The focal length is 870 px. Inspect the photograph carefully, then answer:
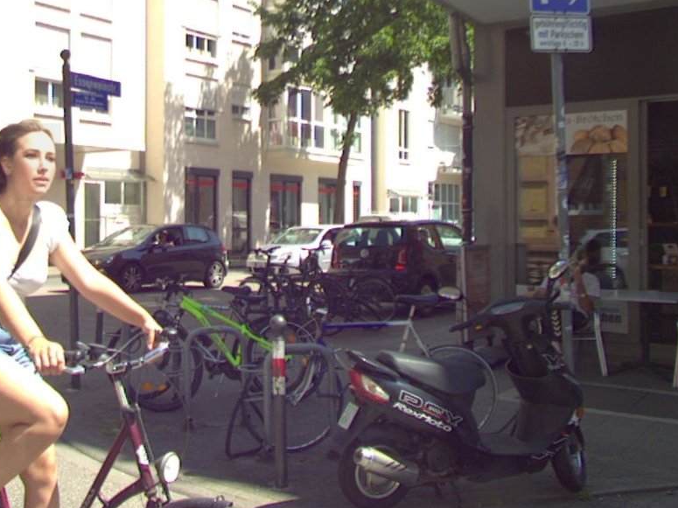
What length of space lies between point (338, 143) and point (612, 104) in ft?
85.5

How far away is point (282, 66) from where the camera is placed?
3556cm

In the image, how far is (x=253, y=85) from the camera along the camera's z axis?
31254mm

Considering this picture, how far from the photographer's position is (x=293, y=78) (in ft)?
95.4

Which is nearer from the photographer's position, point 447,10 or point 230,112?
point 447,10

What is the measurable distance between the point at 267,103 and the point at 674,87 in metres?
21.1

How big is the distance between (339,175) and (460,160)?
36.7 feet

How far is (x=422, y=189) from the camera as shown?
4204 centimetres

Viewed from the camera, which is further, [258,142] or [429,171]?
[429,171]

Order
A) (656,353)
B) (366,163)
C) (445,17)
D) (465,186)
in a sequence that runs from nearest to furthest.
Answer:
(656,353) < (445,17) < (366,163) < (465,186)

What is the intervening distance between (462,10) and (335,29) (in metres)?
3.86

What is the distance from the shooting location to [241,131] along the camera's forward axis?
1208 inches

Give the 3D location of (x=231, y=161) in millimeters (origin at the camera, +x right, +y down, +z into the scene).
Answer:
(-3732, -3138, 30162)

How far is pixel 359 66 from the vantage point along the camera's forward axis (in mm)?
27821

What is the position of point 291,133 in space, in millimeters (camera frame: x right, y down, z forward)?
(-1780, -4324, 32293)

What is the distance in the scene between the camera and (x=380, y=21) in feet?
92.1

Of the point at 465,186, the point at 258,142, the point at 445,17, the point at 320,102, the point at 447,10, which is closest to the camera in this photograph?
the point at 447,10

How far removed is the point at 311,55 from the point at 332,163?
526cm

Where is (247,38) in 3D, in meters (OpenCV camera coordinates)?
(-3.28, -7.52, 31.05)

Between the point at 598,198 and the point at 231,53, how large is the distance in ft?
128

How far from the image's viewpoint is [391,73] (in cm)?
2688

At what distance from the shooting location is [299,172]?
34.0 meters

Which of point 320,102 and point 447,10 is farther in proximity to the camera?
point 320,102
